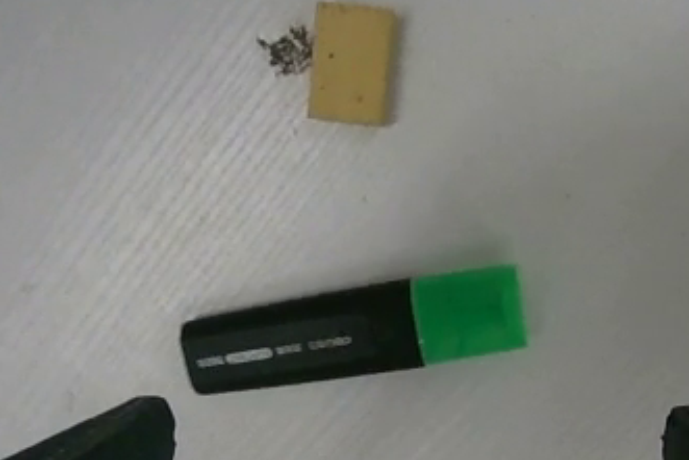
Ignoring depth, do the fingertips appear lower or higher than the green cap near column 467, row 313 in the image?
Lower.
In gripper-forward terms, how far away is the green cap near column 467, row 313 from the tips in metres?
0.073 meters.
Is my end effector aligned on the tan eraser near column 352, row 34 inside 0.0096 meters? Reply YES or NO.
NO.
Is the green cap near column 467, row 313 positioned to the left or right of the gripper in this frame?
Right.
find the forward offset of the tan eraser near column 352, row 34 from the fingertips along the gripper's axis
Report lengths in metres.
0.123 meters.
